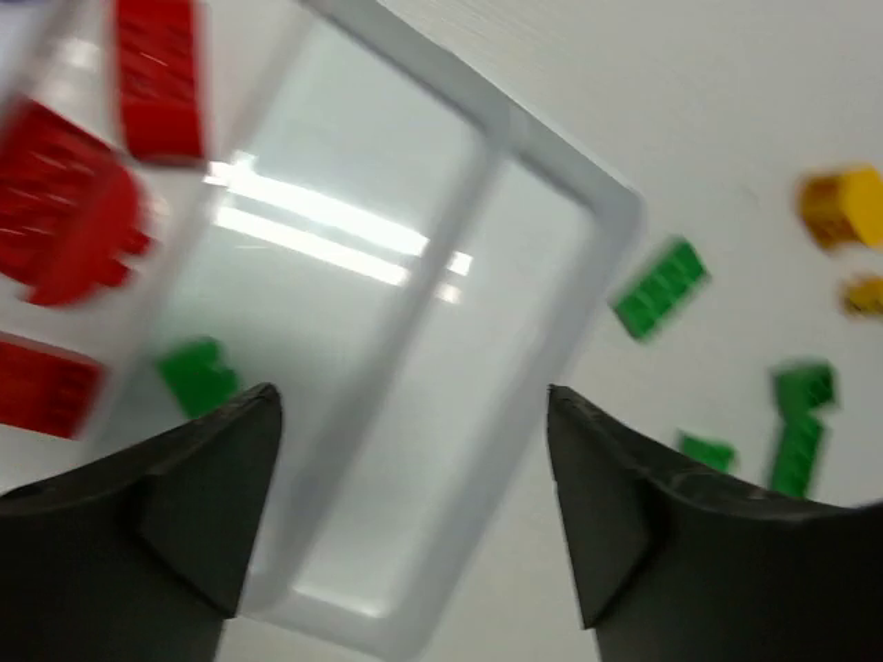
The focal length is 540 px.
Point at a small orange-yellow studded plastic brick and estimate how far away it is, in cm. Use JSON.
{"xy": [842, 203], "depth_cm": 34.5}
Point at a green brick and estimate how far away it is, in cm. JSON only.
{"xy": [667, 283], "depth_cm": 33.0}
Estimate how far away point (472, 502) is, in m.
0.30
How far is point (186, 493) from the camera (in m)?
0.09
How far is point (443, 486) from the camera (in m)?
0.30
